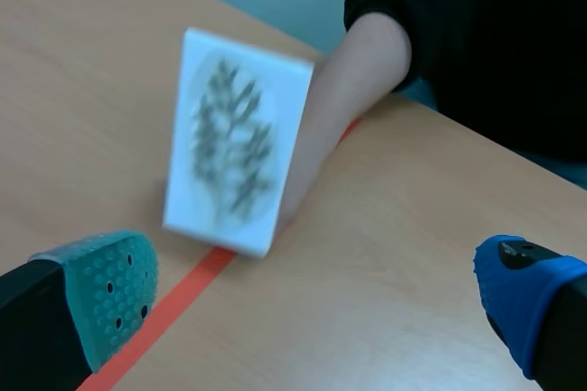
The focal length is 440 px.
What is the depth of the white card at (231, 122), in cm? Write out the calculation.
Real size ~ 15.2 cm
Endpoints: (204, 240), (250, 46)
Size in the image = sqrt((250 - 204)**2 + (240 - 46)**2) = 199 px
Depth = focal length * real size / size in the image = 440 * 15.2 / 199 = 33.6 cm
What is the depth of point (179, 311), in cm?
34.4
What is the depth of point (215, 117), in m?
0.324
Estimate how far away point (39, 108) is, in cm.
43.2
